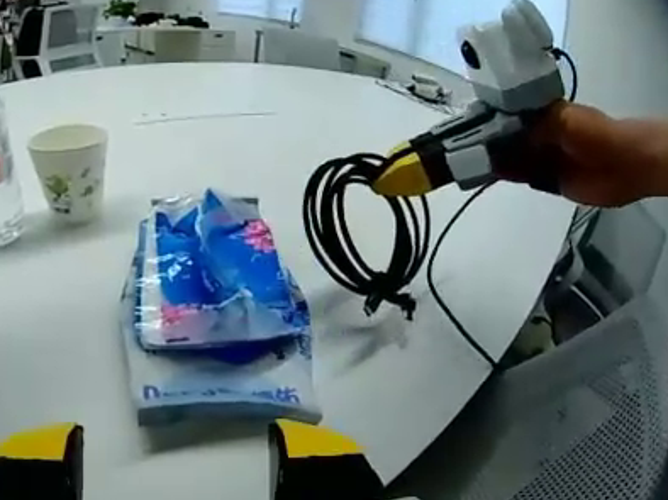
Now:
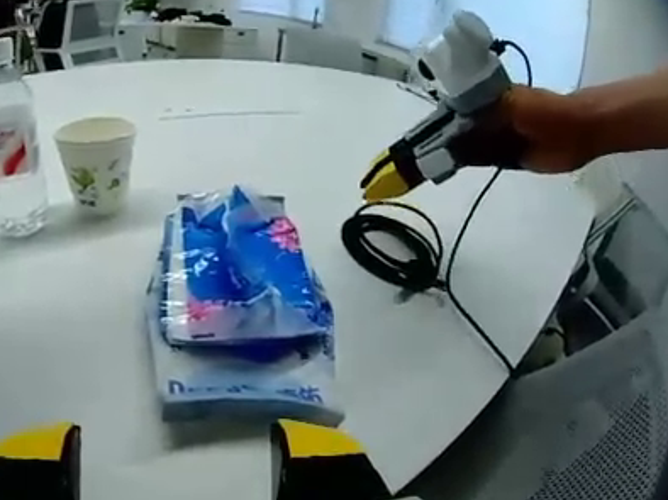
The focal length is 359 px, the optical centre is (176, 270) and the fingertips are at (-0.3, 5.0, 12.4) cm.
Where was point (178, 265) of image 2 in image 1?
[152, 270]
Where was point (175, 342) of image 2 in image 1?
[150, 347]
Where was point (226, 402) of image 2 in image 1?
[201, 406]
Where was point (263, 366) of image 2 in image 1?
[238, 369]
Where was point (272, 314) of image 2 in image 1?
[245, 316]
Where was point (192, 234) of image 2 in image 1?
[166, 239]
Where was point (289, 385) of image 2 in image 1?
[265, 387]
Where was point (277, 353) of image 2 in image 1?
[252, 355]
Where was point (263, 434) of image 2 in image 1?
[258, 435]
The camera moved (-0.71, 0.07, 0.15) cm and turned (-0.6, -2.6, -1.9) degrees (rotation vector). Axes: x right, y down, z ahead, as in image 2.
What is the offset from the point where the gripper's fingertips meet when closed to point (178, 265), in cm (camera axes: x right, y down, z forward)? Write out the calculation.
Match in image 1: (152, 270)
Lens distortion: small
Without the rotation = (152, 270) rotated by (0.6, 2.6, 1.9) degrees = (168, 266)
Shift in x = 168 − 178 = -10 px
Pixels from centre = 168 − 176 = -8 px
Depth = (focal length × move right − pixels from centre × move ahead) / shift = (359 × (-0.71) − (-8) × 0.15) / (-10) = (-254.89 − (-1.2)) / (-10) = -253.69 / (-10) = 25.4 cm
Right of the camera = (x − centre x) × depth / focal length = (178 − 176) × 25.4 / 359 = 0.1 cm
Down from the camera = (y − centre y) × depth / focal length = (265 − 270) × 25.4 / 359 = -0.4 cm
Offset = (right, down, depth) − fingertips = (0.1, -0.4, 25.4) − (-0.3, 5.0, 12.4) = (0.4, -5.4, 13.0) cm
Between the fingers? no
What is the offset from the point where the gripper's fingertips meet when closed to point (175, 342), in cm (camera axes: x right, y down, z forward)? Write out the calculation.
Match in image 1: (150, 347)
Lens distortion: too large to triangulate
Depth by eye ≈ 20.6 cm
Right of the camera = (x − centre x) × depth / focal length = (175 − 176) × 20.6 / 359 = -0.1 cm
Down from the camera = (y − centre y) × depth / focal length = (342 − 270) × 20.6 / 359 = 4.1 cm
Offset = (right, down, depth) − fingertips = (-0.1, 4.1, 20.6) − (-0.3, 5.0, 12.4) = (0.2, -0.9, 8.2) cm
Between the fingers? no
